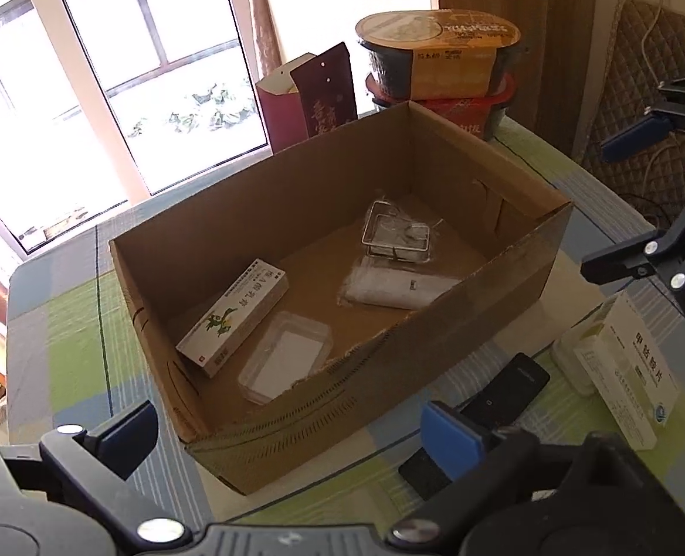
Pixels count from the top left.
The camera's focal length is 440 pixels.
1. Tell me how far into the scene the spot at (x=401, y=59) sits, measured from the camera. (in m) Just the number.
0.445
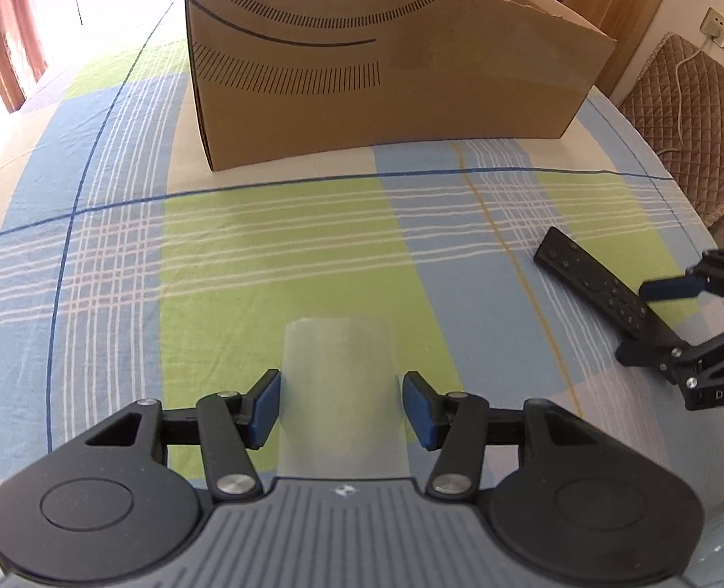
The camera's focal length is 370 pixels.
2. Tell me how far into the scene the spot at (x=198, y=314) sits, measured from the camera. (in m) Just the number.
0.178
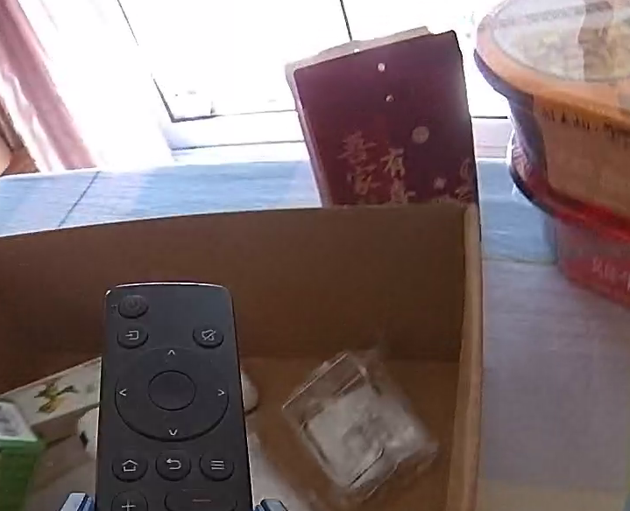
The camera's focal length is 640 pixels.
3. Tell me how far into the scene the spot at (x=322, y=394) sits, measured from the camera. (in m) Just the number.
0.372
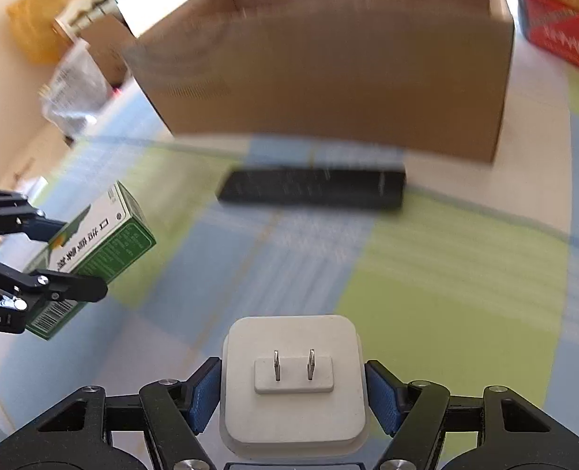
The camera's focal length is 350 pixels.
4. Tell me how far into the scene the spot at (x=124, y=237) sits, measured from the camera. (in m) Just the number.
0.211
